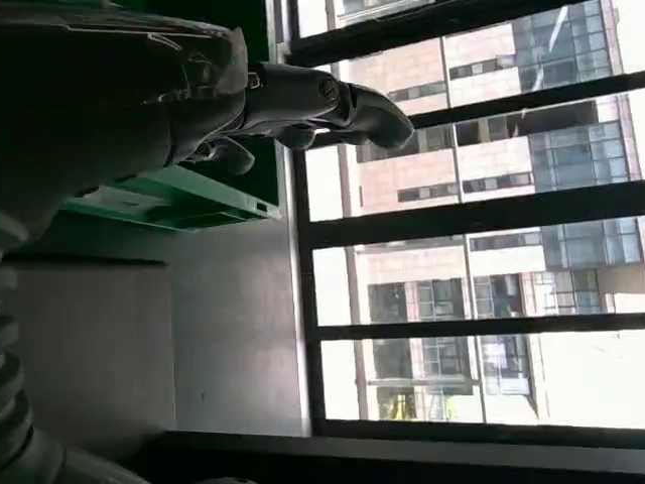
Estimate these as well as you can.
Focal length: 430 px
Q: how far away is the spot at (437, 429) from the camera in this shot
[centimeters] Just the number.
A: 191.9
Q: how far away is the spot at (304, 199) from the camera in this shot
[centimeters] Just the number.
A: 226.0
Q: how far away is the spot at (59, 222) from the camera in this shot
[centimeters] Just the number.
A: 29.5
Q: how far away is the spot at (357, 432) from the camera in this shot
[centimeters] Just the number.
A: 203.3
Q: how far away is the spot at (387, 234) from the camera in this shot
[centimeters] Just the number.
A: 208.2
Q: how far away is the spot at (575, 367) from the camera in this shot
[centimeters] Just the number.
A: 180.1
